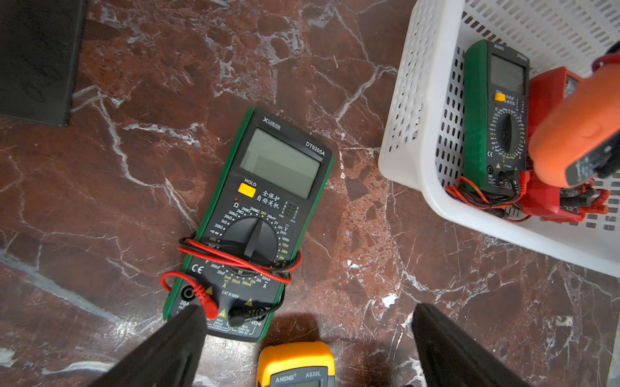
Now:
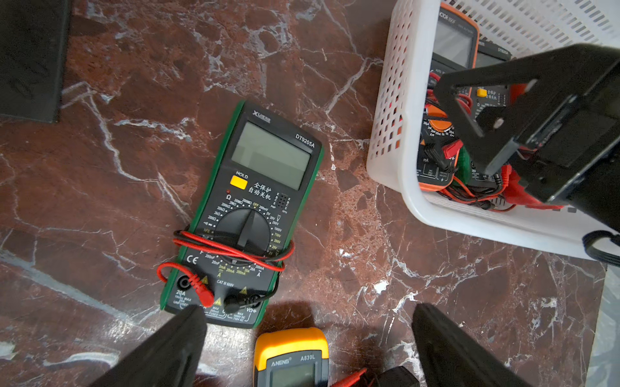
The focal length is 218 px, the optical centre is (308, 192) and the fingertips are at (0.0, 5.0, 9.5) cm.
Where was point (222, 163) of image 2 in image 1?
[231, 170]
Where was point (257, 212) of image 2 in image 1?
[265, 221]
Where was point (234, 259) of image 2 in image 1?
[240, 269]
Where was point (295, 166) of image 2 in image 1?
[304, 175]
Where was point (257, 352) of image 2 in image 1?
[261, 366]
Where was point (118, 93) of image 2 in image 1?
[129, 97]
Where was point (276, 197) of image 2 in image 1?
[284, 206]
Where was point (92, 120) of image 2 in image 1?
[101, 124]
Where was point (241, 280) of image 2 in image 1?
[246, 292]
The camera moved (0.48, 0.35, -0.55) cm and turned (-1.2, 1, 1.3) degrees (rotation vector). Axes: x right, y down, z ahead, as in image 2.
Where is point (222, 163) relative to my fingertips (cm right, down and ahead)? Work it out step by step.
Same point in image 1: (231, 170)
Lens distortion: small
With the camera's turn undone = (231, 170) rotated by (1.2, -1, -1.3) degrees = (226, 167)
Parallax in x = 226 - 222 = 4 px, too small to triangulate
Depth ~ 17.3 cm
Right of the camera ~ -6.8 cm
Down from the camera ~ -2.1 cm
From the fingertips = (right, down, depth) - fingertips = (-6.8, -2.1, 17.3) - (0.0, 5.0, 9.5) = (-6.8, -7.1, 7.8) cm
Between the fingers? no
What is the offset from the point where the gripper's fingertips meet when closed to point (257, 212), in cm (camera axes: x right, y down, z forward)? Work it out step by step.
Same point in image 1: (265, 221)
Lens distortion: small
With the camera's turn undone = (265, 221) rotated by (1.2, -1, -1.3) degrees = (262, 217)
Parallax in x = 262 - 257 = 5 px, too small to triangulate
Depth ~ 18.2 cm
Right of the camera = (x - centre x) * depth / focal length = (257 - 308) * 18.2 / 218 = -4.3 cm
Down from the camera = (y - centre y) * depth / focal length = (212 - 192) * 18.2 / 218 = 1.7 cm
From the fingertips = (right, down, depth) - fingertips = (-4.3, 1.7, 18.2) - (0.0, 5.0, 9.5) = (-4.3, -3.3, 8.7) cm
Between the fingers? no
